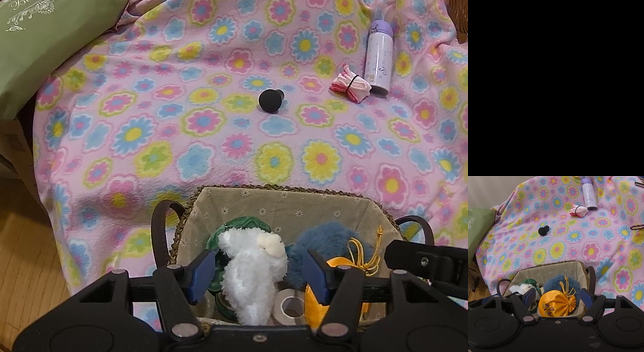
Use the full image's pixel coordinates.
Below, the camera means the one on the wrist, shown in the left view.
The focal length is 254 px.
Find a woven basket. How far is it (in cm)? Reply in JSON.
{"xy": [279, 190], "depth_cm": 30.7}
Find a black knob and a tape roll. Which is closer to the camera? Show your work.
Black knob: pixel (269, 100), depth ≈ 39.6 cm
Tape roll: pixel (291, 306), depth ≈ 21.5 cm
Compare the depths: 21.5 < 39.6
Closer: tape roll
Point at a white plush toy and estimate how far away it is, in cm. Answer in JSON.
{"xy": [252, 280], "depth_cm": 18.4}
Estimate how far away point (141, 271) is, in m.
0.270
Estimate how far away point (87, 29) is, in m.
0.350
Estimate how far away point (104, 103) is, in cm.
36.5
